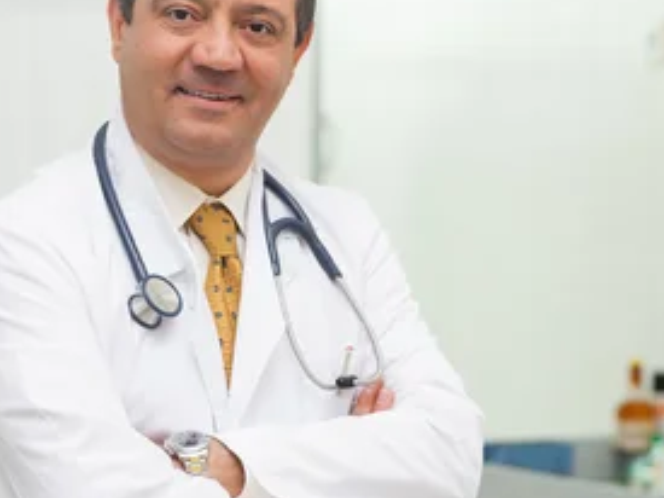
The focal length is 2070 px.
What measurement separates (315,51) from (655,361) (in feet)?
2.98

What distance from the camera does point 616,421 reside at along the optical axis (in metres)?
3.87

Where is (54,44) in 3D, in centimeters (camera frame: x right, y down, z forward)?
(-44, -33, 333)

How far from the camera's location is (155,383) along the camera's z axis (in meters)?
1.86

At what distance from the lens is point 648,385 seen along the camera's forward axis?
395cm

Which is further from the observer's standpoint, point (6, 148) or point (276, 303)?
point (6, 148)

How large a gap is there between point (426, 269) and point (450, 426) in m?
2.74

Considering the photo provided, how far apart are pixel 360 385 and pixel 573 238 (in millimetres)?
2288

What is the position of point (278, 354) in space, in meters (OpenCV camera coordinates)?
(-0.05, 0.10, 1.93)

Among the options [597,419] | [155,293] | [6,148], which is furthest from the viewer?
[597,419]

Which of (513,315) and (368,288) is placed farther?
(513,315)

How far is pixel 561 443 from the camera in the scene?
3.76m

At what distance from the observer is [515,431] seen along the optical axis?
14.6ft

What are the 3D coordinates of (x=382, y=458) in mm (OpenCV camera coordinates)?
(46, 190, 1888)

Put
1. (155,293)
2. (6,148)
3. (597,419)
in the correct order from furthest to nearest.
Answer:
(597,419), (6,148), (155,293)

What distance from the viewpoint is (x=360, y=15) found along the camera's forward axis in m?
4.84

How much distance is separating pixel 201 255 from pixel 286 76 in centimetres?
19

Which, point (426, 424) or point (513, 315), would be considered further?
point (513, 315)

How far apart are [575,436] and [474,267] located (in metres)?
0.69

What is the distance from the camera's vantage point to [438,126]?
4.64 meters

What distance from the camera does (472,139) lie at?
4.54m

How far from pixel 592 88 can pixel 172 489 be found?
254 centimetres

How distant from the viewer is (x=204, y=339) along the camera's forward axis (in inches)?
73.9
